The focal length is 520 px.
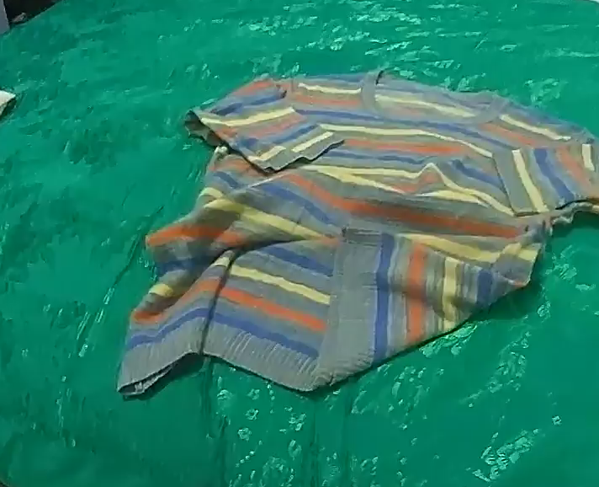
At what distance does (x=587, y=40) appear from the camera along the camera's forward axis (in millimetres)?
717

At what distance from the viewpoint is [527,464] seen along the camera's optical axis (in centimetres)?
29.7

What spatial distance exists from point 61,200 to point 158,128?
153 millimetres

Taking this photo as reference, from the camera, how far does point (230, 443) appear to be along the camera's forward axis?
1.115 feet

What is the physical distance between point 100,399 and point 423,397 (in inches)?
9.71

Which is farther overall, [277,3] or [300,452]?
[277,3]

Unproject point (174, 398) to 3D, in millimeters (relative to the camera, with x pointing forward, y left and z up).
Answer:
(367, 95, -106)

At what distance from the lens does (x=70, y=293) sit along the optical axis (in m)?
0.45

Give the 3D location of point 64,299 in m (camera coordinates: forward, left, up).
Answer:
(0.449, 0.220, -0.039)

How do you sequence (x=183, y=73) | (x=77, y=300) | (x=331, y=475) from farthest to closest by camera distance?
(x=183, y=73) > (x=77, y=300) > (x=331, y=475)

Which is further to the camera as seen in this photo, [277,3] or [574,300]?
[277,3]

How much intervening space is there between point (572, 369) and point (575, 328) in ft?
0.12

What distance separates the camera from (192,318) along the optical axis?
0.40m

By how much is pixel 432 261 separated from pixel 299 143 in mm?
205

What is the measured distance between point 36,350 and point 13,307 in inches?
2.53

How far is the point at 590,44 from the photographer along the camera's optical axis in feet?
2.32

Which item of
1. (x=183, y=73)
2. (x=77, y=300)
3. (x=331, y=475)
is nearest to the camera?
(x=331, y=475)

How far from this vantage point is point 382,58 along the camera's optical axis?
0.70 metres

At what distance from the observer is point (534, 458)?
29.9 centimetres

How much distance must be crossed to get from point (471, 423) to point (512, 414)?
0.03 m

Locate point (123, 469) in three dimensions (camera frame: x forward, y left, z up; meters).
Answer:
(0.346, 0.138, -0.153)

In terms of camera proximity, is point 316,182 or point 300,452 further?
point 316,182

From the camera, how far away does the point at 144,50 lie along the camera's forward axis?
35.05 inches
